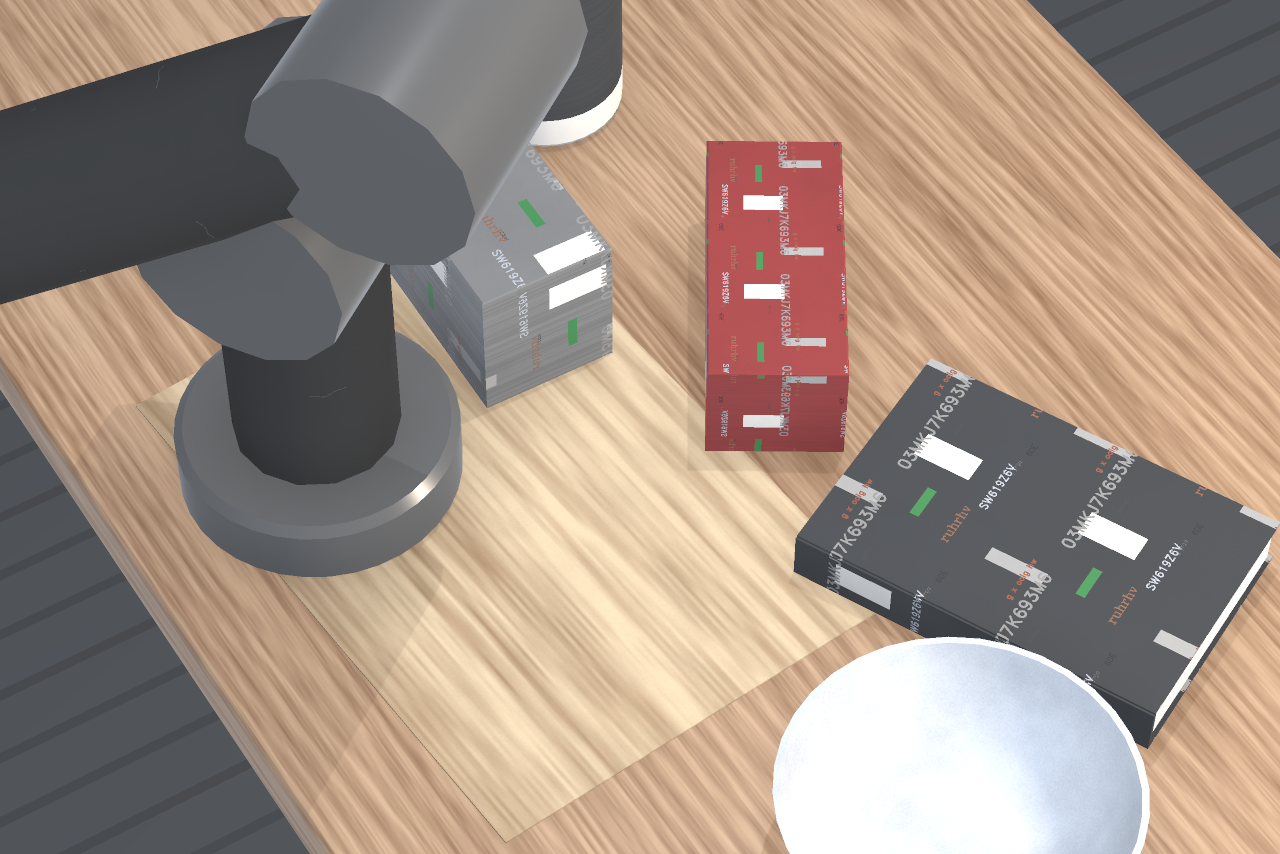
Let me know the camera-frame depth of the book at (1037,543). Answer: I'd say 5.1 feet.
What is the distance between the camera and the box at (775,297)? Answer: 5.3 feet, roughly.
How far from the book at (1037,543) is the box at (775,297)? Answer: ~0.5 feet
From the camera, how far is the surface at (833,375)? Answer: Close to 5.2 feet.
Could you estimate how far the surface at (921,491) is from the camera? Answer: 5.2 feet, roughly.
